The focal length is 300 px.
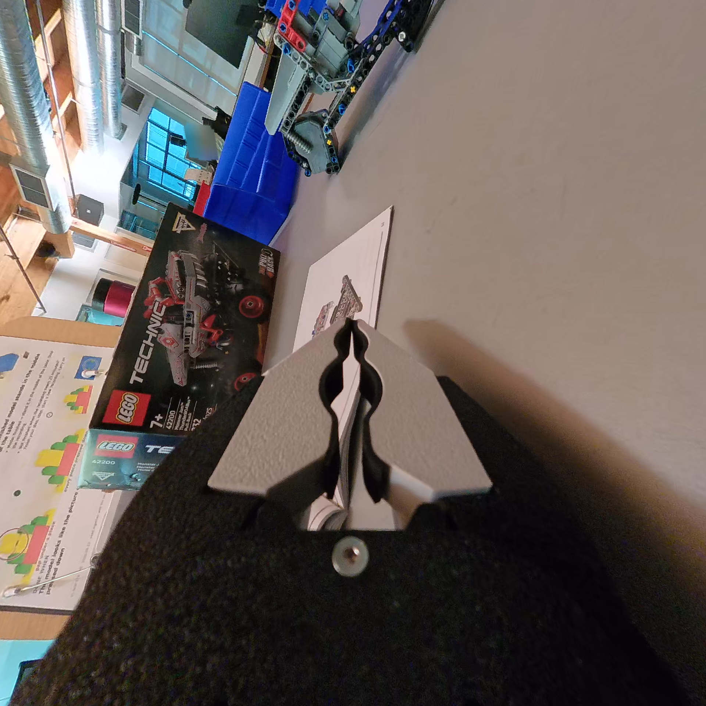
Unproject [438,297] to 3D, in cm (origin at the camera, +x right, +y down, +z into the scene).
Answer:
(4.3, -2.8, 14.8)

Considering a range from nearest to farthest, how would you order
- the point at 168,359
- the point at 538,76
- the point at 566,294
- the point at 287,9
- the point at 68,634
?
1. the point at 68,634
2. the point at 566,294
3. the point at 538,76
4. the point at 287,9
5. the point at 168,359

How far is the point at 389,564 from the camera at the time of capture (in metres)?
0.049

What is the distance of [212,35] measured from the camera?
4.544 meters

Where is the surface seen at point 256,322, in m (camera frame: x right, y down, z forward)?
(-0.122, -0.039, 0.373)

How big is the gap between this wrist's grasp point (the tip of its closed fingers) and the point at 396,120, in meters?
0.189

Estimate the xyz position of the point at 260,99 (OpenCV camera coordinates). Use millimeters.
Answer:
(-146, -401, 469)

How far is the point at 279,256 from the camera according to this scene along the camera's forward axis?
421 mm

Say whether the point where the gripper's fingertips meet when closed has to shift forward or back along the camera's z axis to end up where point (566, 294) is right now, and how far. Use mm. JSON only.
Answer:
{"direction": "back", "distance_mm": 53}

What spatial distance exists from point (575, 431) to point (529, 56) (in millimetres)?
169

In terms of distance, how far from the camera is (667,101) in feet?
0.294

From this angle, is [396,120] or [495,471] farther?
[396,120]

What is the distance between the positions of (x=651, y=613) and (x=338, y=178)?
34.9 cm

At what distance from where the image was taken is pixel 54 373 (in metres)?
0.378

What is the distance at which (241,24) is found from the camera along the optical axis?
321.6 cm

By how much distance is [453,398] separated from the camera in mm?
89

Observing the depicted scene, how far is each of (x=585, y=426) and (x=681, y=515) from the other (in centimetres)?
2.6

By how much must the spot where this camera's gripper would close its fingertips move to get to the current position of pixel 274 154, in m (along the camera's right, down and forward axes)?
(-0.115, -0.277, 0.283)

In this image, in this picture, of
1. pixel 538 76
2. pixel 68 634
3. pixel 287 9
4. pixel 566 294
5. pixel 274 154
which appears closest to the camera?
pixel 68 634

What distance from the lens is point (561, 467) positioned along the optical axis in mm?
89

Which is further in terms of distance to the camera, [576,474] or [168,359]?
[168,359]

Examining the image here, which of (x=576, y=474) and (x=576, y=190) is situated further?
(x=576, y=190)

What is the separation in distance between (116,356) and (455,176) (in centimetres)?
31.9

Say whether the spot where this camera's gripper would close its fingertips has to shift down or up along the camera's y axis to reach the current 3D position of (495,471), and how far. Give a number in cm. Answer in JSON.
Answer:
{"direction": "down", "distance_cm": 4.2}

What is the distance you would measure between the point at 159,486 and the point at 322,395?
0.146 feet

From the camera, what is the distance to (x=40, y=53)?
3727 millimetres
